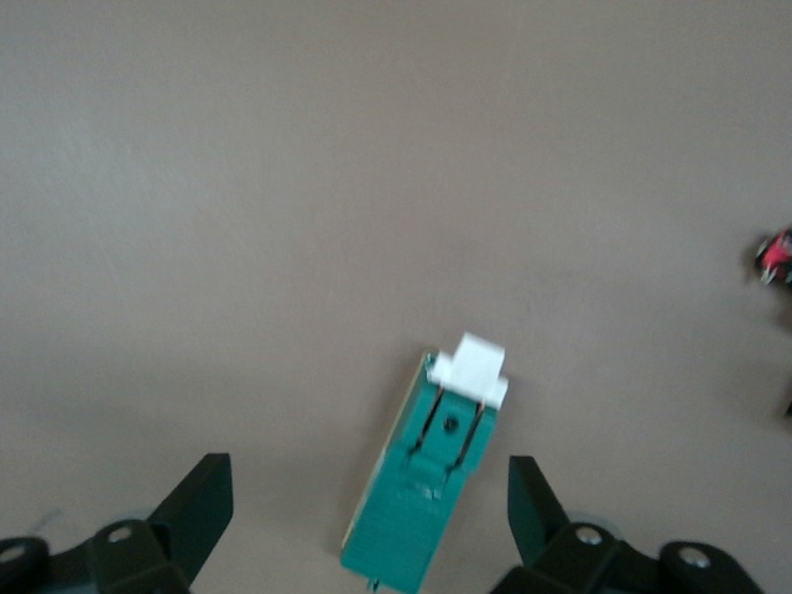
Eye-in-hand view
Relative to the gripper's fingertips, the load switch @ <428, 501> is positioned 2.5 centimeters to the right, 4.8 centimeters down and 7.9 centimeters forward.
